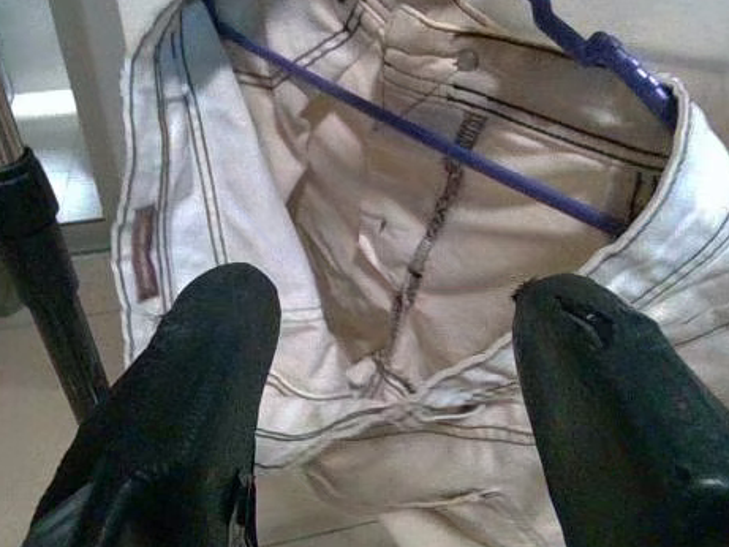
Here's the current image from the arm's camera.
[request] Give me the range from the camera to the spot at pixel (407, 201). Measure in m. Reply in plain English.
[reply] From the viewpoint of this photo, the spot at pixel (407, 201) is 0.332 m away.
[request] Can you tell if the spot at pixel (713, 367) is more than 0.18 m away from the camera? Yes or no?
[reply] Yes
[request] Tell me how far into the scene the spot at pixel (639, 350) sits, measured from the camera. Measure in m. Reply in plain English.
[reply] From where the picture was taken, the spot at pixel (639, 350) is about 0.075 m away.
[request] Depth reading at the spot at pixel (184, 179) in m? Reply in plain English.
[reply] Seen from the camera, the spot at pixel (184, 179) lies at a depth of 0.343 m.
